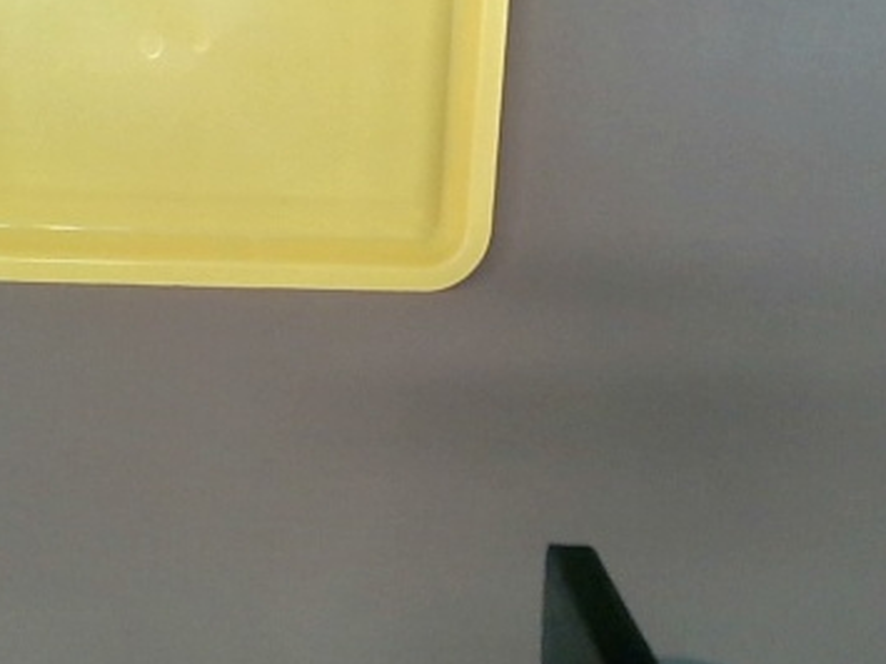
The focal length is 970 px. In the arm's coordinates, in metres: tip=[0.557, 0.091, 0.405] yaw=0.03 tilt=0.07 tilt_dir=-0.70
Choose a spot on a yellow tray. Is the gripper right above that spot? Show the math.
Yellow tray: at (193, 23)
Where the gripper would land: (276, 205)
Offset right in the picture ≈ -0.044 m
Offset up in the picture ≈ 0.104 m
Picture right, in the arm's axes = (cos(yaw), sin(yaw)) = (cos(0.03), sin(0.03)) = (1.000, 0.030)
Picture up, in the arm's axes = (-sin(yaw), cos(yaw)) = (-0.030, 1.000)
Move = offset right · picture right + offset up · picture up = -0.044 · (1.000, 0.030) + 0.104 · (-0.030, 1.000) = (-0.047, 0.103) m
Target = tip + move = (0.557, 0.091) + (-0.047, 0.103) = (0.510, 0.194) m
Length of the move = √((-0.047)² + 0.103²) = 0.113 m
Lined up (within 0.02 m)? 0.113 ≥ 0.02, so no
